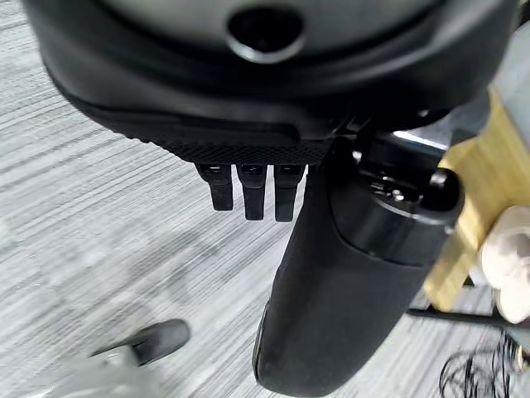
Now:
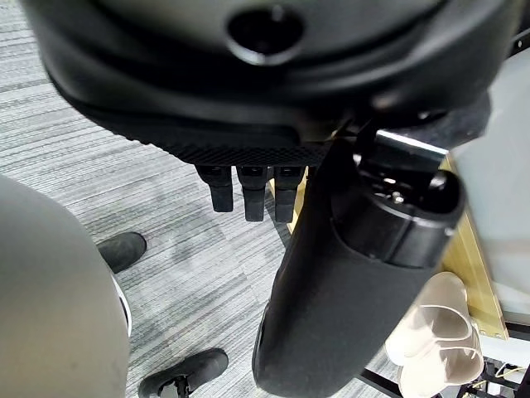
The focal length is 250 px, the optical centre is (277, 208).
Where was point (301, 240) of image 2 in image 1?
on the gripper
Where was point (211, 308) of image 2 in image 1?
hidden
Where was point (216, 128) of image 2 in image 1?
on the gripper
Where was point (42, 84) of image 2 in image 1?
hidden
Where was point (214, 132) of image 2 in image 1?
on the gripper
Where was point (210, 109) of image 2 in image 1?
on the gripper
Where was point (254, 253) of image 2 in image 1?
hidden
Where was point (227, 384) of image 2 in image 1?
hidden
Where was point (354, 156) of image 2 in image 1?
on the gripper
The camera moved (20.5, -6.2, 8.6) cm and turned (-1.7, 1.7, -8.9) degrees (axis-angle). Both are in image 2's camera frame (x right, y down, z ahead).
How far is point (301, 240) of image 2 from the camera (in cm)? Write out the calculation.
Match in image 1: it moves with the camera, so can't triangulate
Depth: about 6.7 cm
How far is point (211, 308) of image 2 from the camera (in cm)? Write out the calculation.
Match in image 1: hidden, so can't triangulate
Depth: about 60.7 cm
